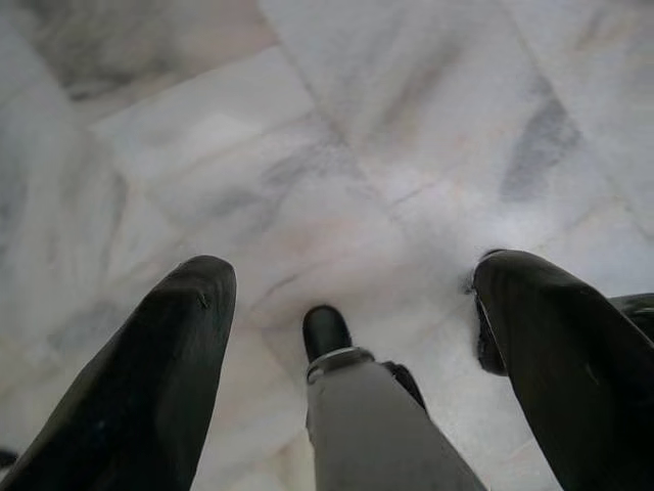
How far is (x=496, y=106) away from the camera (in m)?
0.652

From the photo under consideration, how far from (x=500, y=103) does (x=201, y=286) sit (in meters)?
0.681

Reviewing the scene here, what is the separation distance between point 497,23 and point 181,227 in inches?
22.87

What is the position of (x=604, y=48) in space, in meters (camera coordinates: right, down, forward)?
(0.428, -0.308, 0.656)

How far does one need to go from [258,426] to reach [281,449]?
53 mm

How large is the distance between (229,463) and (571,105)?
0.781 meters

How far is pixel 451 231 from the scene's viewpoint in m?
0.652

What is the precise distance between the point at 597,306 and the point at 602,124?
736mm

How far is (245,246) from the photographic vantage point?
64.3 centimetres

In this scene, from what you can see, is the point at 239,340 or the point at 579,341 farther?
the point at 239,340

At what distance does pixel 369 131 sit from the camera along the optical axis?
64.3cm

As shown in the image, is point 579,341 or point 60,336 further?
point 60,336

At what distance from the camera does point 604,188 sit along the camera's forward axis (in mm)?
666

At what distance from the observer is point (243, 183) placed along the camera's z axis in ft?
2.094

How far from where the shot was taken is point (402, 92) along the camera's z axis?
0.643 meters

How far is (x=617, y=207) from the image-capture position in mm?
669

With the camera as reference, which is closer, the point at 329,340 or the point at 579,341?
the point at 579,341

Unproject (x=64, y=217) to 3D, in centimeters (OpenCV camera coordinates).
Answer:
(-40.8, -4.2, 63.5)

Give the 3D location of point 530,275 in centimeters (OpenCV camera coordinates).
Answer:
(3.9, 0.6, 8.1)

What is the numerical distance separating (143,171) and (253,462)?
0.484 metres

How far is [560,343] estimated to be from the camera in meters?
0.069
